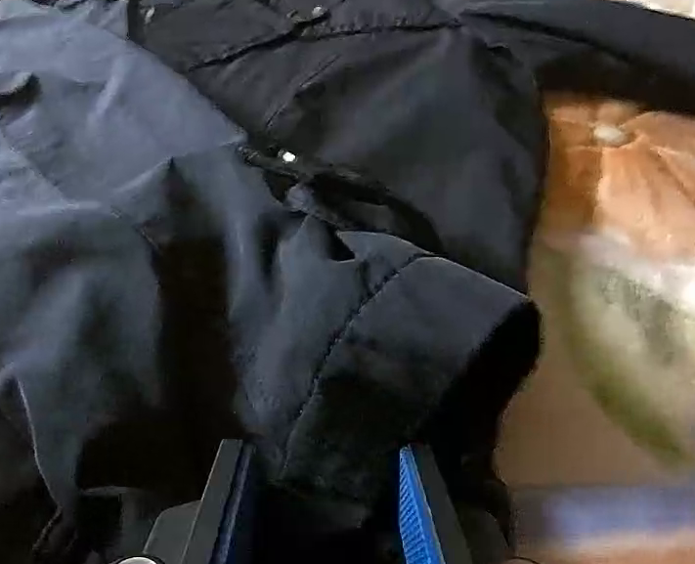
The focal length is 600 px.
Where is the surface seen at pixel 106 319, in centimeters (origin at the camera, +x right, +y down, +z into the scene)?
(-6.0, 0.9, 14.1)

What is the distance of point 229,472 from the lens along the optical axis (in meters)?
0.097

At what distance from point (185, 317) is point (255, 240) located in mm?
27

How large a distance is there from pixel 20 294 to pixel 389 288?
98 mm

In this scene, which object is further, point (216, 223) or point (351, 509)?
point (216, 223)

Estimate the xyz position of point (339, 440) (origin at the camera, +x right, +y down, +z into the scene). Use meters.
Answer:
(-0.001, 0.032, 0.120)

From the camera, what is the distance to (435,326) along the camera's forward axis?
0.124 meters

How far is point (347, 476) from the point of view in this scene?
0.389 ft

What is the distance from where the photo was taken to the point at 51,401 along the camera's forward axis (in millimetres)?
128

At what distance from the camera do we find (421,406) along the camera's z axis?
0.118m

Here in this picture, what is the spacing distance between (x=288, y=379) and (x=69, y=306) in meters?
0.061

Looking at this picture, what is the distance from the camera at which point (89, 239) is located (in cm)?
15.4

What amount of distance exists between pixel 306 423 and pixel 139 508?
4.6cm

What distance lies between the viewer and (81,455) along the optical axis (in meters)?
0.123

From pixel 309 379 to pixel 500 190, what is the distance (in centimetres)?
10.6

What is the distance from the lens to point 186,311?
5.83 inches

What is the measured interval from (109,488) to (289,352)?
53 millimetres

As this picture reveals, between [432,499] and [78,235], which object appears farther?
[78,235]

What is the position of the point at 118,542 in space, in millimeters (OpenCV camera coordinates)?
(-53, 61, 124)

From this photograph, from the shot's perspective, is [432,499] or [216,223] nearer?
[432,499]

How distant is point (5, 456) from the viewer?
0.142 metres
